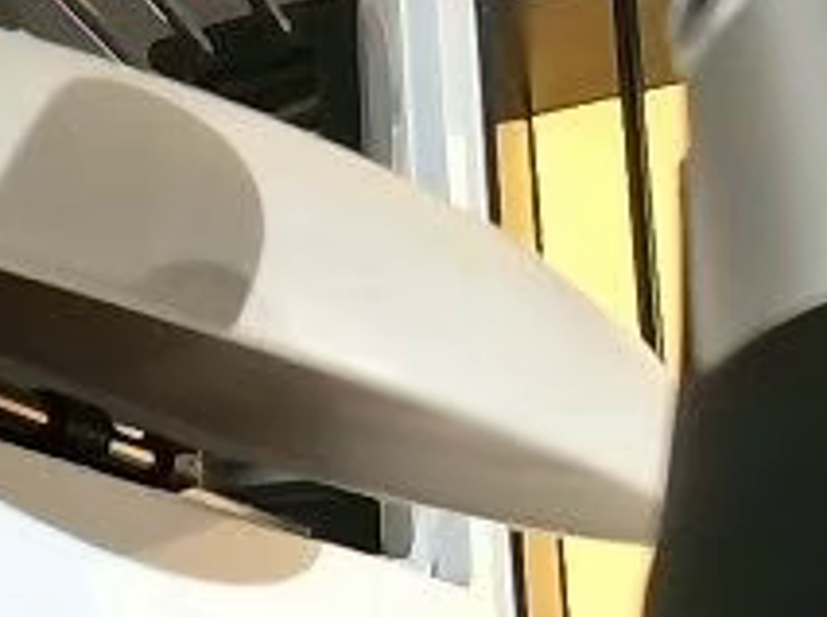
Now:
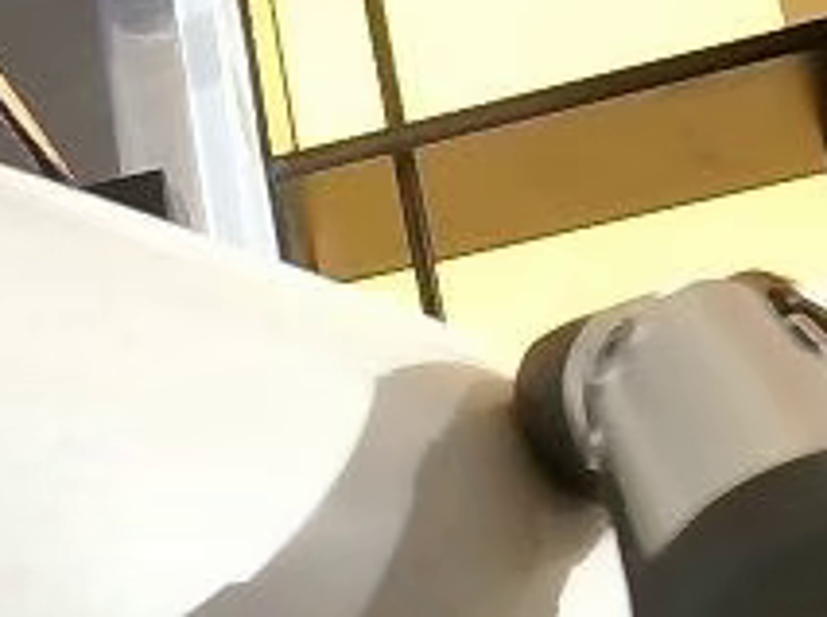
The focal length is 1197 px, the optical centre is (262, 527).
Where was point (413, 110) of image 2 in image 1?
out of view
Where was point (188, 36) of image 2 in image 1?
out of view
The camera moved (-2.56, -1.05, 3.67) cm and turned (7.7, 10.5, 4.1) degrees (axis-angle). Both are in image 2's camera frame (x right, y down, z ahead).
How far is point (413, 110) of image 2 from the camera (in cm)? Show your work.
Match in image 1: out of view, so can't triangulate
Depth: about 59.7 cm
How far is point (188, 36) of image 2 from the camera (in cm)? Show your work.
Match in image 1: out of view, so can't triangulate
Depth: about 48.9 cm
